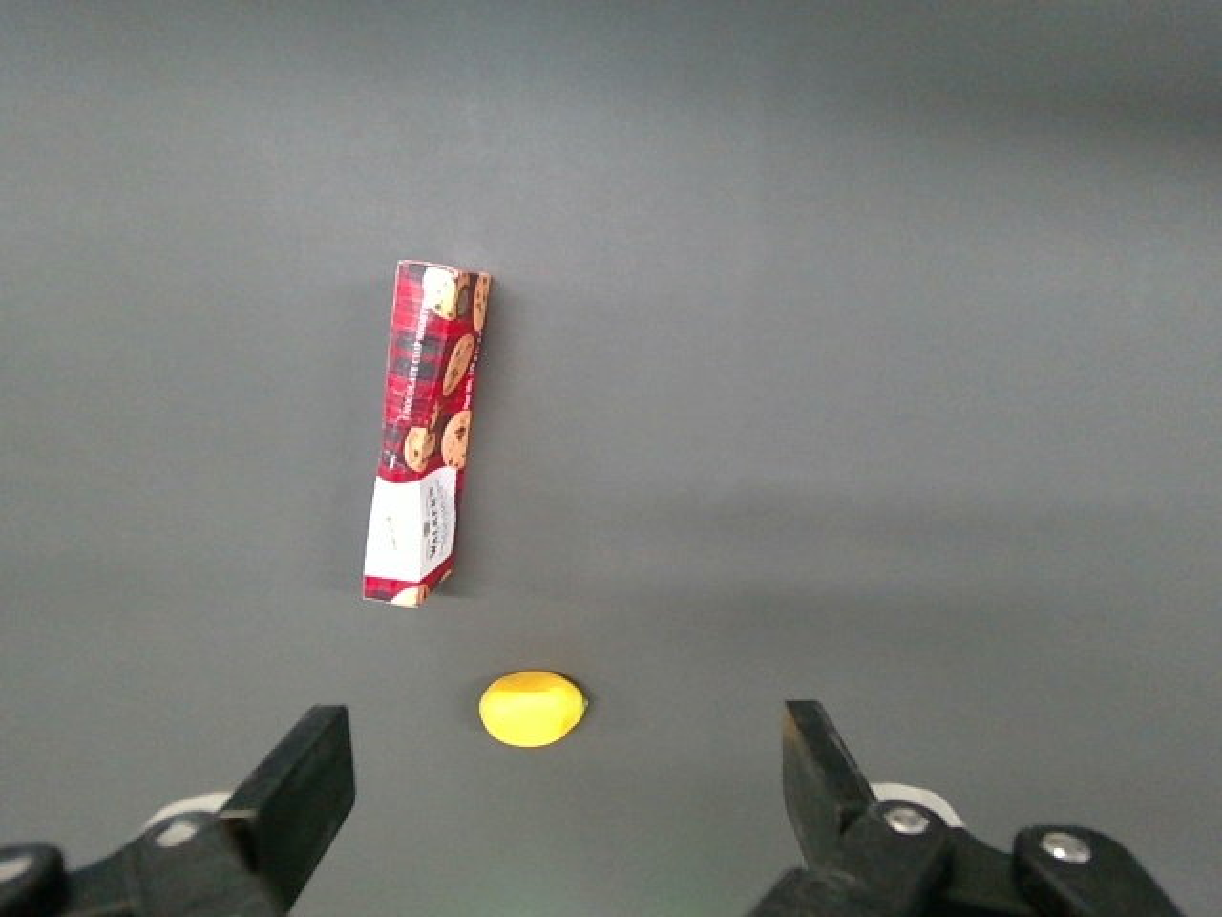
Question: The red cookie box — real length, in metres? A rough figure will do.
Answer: 0.23

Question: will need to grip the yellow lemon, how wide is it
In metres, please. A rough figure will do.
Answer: 0.06

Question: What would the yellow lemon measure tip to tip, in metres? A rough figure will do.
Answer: 0.08

